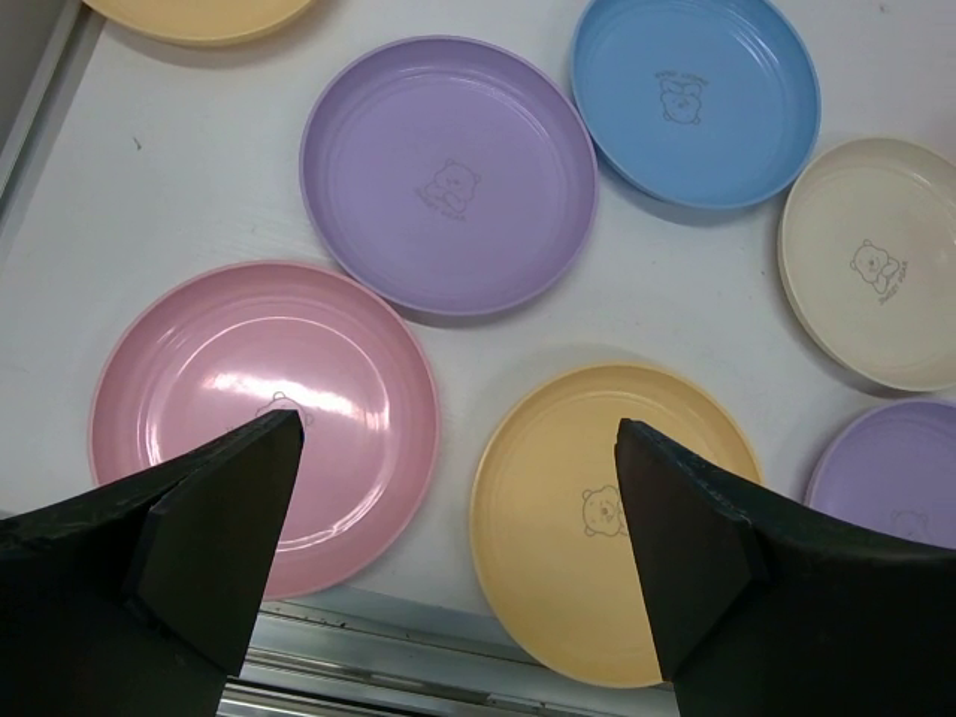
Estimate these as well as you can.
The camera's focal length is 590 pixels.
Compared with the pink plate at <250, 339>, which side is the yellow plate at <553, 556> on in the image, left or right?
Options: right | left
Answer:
right
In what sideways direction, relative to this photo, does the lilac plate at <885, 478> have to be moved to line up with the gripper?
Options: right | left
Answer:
left
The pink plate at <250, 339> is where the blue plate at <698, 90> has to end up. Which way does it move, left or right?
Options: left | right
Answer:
left
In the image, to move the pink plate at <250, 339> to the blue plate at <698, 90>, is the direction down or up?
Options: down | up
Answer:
up
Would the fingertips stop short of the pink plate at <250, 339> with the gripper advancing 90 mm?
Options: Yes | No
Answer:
Yes
